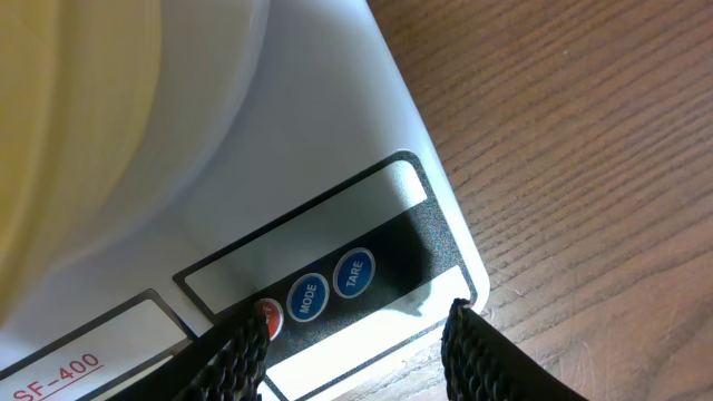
1. If I drew a straight line from the white scale at x=333, y=167 to pixel x=146, y=353, how long would it be?
Approximately 70 mm
2. Please report the distance between the lens and the white scale at x=333, y=167.
Approximately 89 mm
3. Estimate how far from the lens pixel x=601, y=148 is.
Approximately 123 mm
4. how far between pixel x=553, y=267 and pixel x=191, y=89
Approximately 128 mm
5. Is it the case that pixel x=191, y=89 is closer to the camera than pixel x=603, y=189? (yes/no)
Yes
6. Where along the depth axis is pixel x=146, y=353, counting from the camera?
Approximately 94 mm
